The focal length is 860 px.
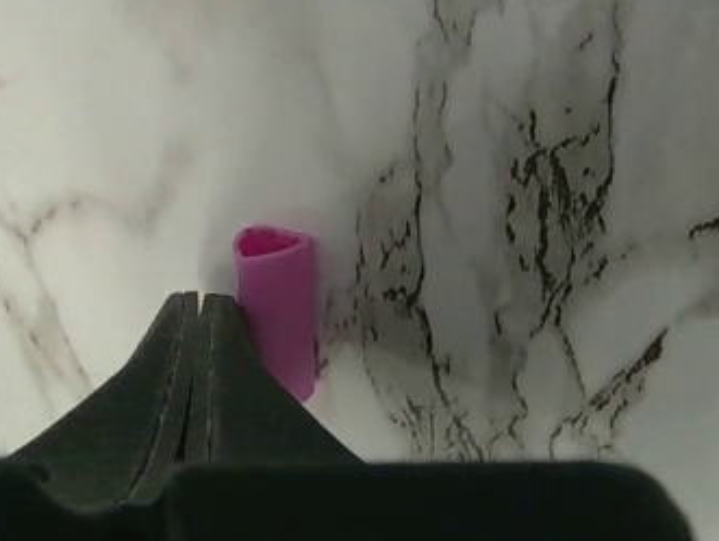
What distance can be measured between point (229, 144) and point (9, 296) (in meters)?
0.08

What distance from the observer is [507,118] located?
0.12 m

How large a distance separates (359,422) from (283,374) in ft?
0.05

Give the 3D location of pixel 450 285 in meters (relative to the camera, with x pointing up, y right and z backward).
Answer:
(-0.002, 0.013, -0.133)

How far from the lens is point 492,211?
0.410 feet

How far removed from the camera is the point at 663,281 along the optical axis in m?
0.12

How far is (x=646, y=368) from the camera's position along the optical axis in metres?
0.12

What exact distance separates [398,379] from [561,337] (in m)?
0.03

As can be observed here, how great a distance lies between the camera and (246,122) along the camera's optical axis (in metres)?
0.14

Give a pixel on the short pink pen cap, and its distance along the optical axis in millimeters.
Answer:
(276, 307), 142 millimeters

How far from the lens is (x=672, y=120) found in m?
0.11

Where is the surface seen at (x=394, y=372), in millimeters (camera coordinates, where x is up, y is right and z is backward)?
(-17, 5, -145)

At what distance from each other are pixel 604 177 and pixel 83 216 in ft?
0.33

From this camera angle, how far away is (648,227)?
0.12 metres

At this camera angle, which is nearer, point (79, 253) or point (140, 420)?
point (140, 420)

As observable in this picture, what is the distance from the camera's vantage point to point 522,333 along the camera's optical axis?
0.13 meters

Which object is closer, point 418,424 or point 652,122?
point 652,122
